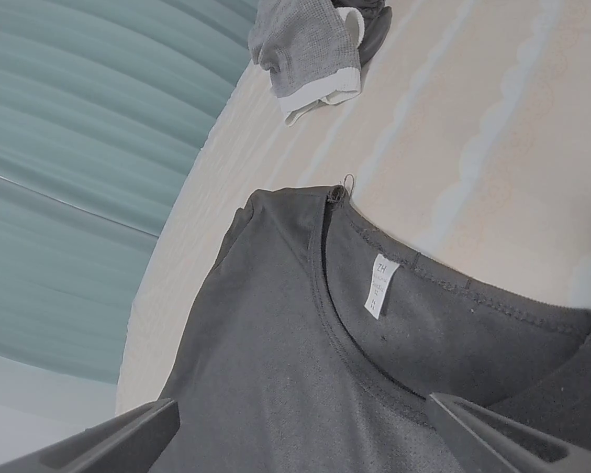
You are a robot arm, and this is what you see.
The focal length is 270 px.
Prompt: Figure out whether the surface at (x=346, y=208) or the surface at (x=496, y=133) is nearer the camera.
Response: The surface at (x=496, y=133).

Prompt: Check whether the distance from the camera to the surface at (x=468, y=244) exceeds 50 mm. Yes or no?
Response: Yes.

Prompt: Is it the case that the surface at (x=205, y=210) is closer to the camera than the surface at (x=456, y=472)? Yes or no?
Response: No.

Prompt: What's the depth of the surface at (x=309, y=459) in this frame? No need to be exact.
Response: Roughly 130 mm.

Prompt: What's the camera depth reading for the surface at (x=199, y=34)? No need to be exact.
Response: Roughly 1159 mm.

